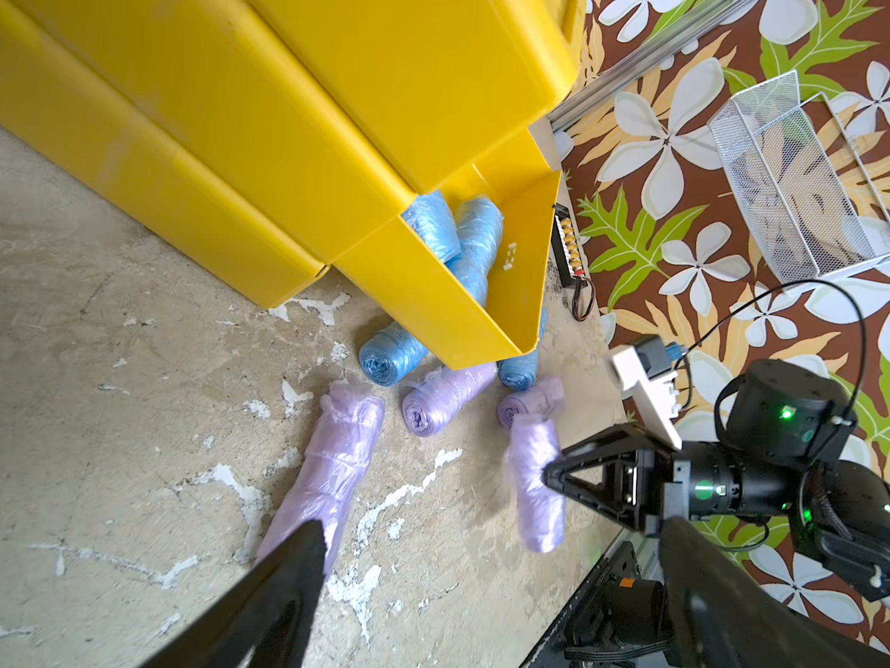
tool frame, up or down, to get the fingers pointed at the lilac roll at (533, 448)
Down
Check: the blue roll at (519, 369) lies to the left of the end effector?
No
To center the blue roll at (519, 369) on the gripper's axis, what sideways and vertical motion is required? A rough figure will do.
Right 2 cm, down 13 cm
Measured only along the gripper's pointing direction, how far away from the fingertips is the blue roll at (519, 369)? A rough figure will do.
Around 28 cm
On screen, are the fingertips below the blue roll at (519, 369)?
Yes
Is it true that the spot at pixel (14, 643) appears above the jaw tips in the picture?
No
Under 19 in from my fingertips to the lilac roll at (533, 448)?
Yes
